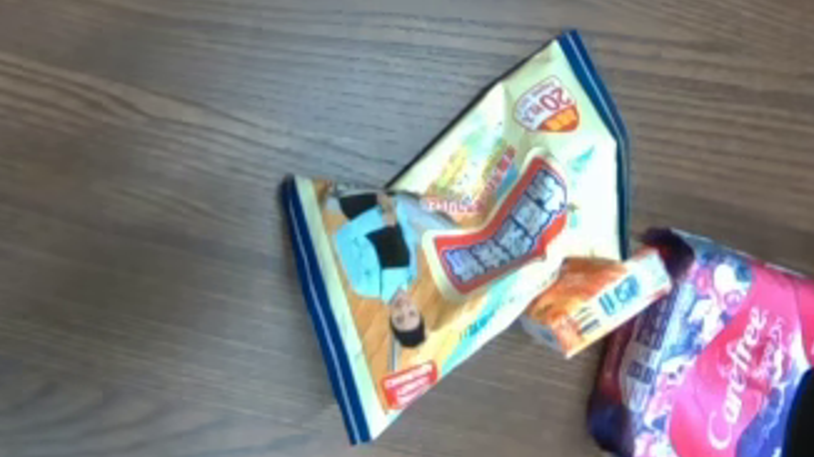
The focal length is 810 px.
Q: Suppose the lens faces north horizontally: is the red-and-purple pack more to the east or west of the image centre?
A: East.
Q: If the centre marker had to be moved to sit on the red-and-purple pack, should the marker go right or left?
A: Right.
